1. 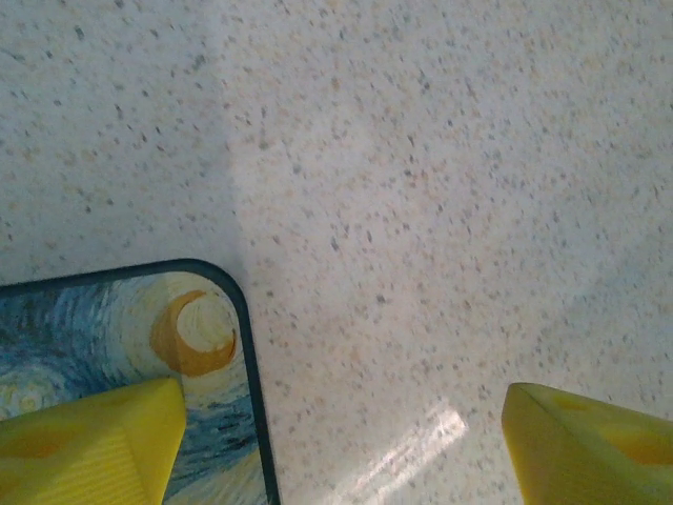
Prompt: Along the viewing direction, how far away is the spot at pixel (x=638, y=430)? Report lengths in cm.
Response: 7.1 centimeters.

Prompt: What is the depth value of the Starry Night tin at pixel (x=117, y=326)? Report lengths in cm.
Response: 15.9 centimeters.

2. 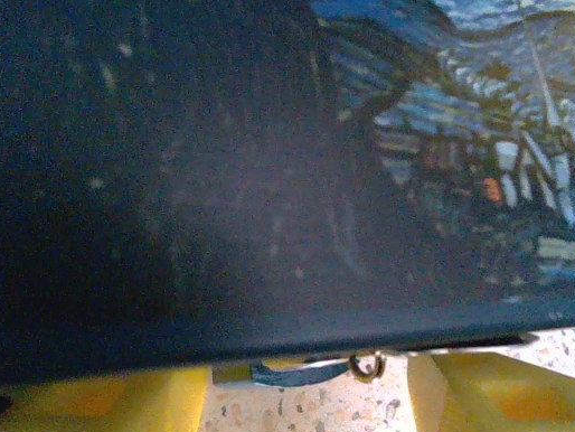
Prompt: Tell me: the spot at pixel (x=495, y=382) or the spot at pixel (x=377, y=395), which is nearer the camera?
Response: The spot at pixel (x=495, y=382).

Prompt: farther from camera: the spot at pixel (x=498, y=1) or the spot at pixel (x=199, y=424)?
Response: The spot at pixel (x=199, y=424).

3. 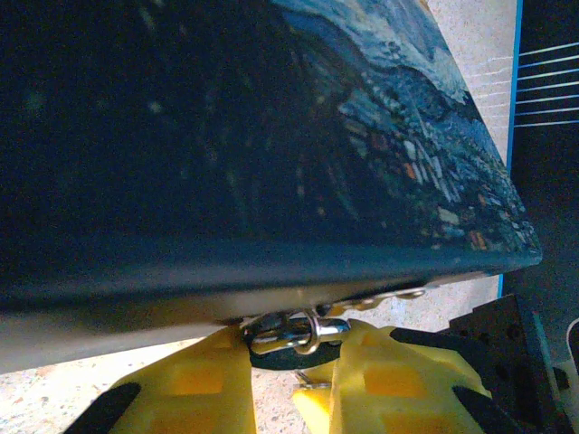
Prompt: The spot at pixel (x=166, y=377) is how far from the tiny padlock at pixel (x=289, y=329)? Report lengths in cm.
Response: 2.8 centimeters.

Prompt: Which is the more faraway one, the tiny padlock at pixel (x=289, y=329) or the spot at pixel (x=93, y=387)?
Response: The spot at pixel (x=93, y=387).

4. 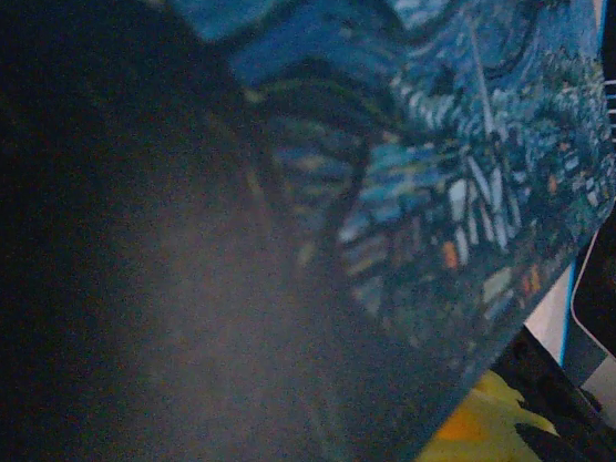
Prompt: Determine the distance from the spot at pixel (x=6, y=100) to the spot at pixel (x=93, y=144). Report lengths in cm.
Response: 0.7 centimeters.

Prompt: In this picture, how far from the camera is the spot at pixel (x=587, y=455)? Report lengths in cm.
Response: 10.8 centimeters.

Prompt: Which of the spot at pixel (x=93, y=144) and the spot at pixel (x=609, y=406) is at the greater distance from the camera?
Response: The spot at pixel (x=609, y=406).

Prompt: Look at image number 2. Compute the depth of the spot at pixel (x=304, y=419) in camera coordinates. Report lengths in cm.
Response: 10.8 centimeters.

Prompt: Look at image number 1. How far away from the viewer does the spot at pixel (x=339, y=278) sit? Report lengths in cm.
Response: 18.0 centimeters.

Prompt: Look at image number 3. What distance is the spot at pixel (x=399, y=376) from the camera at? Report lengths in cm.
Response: 6.5 centimeters.

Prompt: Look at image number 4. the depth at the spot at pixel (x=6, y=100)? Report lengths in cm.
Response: 3.3 centimeters.

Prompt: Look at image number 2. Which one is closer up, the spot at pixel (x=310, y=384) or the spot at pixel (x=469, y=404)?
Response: The spot at pixel (x=469, y=404).

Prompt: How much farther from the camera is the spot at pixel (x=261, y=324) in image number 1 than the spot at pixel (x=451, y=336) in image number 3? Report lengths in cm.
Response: 3.4 centimeters.

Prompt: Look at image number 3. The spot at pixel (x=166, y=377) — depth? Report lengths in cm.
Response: 6.4 centimeters.

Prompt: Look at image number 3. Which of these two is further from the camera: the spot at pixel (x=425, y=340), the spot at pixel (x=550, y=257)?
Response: The spot at pixel (x=550, y=257).

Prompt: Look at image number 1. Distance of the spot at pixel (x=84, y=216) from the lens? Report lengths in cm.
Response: 16.1 centimeters.

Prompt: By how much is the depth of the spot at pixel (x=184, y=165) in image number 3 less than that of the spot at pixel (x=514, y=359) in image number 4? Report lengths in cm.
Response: 10.4 centimeters.

